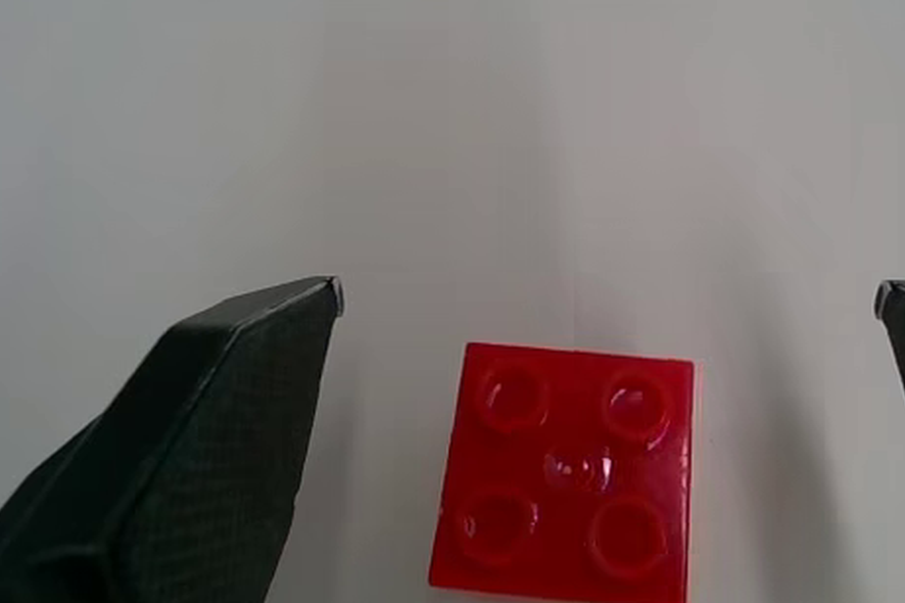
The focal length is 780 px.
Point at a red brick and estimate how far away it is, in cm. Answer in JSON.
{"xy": [565, 476], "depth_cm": 9.3}
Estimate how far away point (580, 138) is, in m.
0.16
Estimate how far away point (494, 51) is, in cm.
17.7
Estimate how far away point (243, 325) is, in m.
0.07
